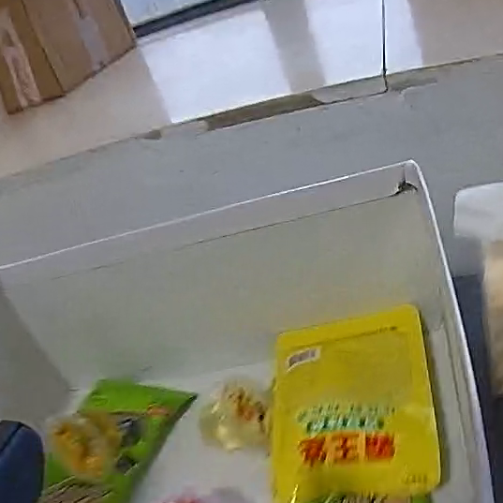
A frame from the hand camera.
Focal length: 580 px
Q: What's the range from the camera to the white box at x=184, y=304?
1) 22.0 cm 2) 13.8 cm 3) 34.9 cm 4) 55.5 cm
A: 3)
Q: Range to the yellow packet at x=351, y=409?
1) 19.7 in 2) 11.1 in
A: 2)
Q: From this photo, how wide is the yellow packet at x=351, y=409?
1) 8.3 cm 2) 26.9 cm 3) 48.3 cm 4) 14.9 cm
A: 1)
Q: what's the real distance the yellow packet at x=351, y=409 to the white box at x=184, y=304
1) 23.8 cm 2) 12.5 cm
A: 2)
